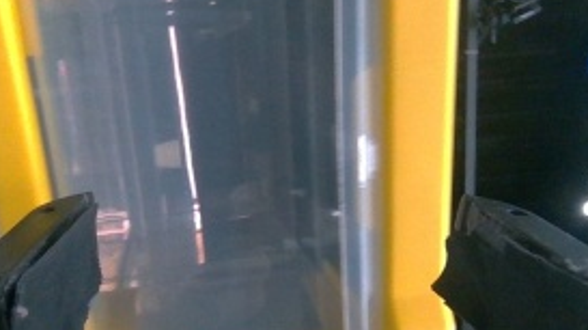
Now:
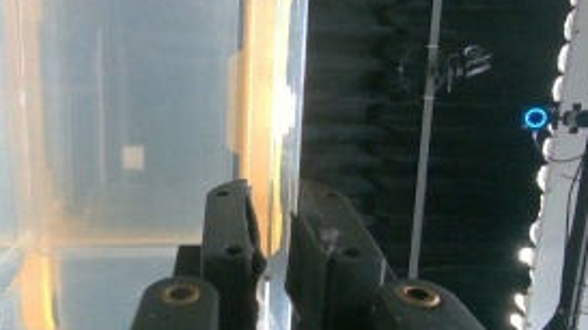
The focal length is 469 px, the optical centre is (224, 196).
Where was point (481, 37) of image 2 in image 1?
out of view
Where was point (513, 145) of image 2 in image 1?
[570, 90]
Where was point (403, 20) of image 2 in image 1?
out of view
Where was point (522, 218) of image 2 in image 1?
[584, 170]
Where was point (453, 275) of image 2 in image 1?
hidden
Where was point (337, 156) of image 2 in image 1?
hidden
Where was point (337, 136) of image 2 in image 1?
hidden
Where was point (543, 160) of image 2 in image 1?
out of view
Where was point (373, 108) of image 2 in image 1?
hidden
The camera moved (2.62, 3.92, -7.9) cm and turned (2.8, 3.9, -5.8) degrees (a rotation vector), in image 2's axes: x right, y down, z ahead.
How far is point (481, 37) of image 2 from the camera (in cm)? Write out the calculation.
In image 1: out of view, so can't triangulate
Estimated depth ~ 228.3 cm
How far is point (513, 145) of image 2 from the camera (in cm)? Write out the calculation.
In image 1: (570, 90)
Lens distortion: small
Without the rotation = (570, 90) rotated by (-2.8, -3.9, 5.8) degrees = (528, 150)
Parallax in x = 528 - 513 = 15 px
Pixels from centre = 528 - 224 = 304 px
Depth = (focal length * move right - pixels from centre * move ahead) / parallax = (469 * 2.62 - 304 * (-7.9)) / 15 = (1228.78 - (-2401.6)) / 15 = 3630.38 / 15 = 242.0 cm
